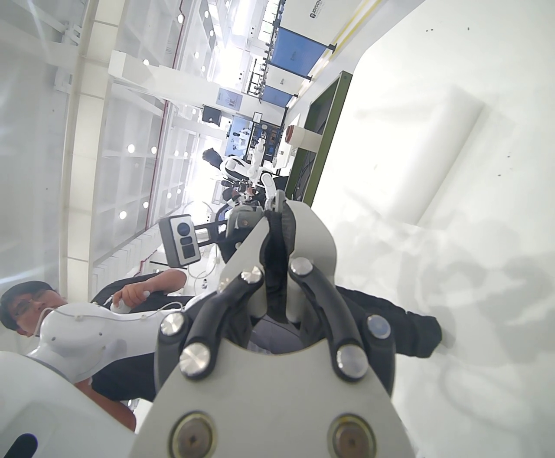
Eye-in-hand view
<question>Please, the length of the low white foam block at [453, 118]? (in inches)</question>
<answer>6.1in</answer>
